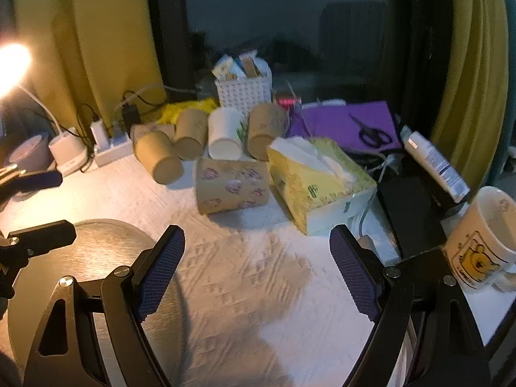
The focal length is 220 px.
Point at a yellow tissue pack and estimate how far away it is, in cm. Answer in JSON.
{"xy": [317, 180], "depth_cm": 22.3}
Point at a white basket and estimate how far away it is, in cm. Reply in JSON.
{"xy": [244, 91], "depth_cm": 38.4}
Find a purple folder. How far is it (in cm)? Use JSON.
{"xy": [345, 127], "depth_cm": 36.3}
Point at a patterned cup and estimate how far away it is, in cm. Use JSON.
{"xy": [232, 185], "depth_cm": 24.2}
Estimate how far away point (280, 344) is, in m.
0.143
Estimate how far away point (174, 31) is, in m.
0.403
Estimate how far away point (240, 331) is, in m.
0.155
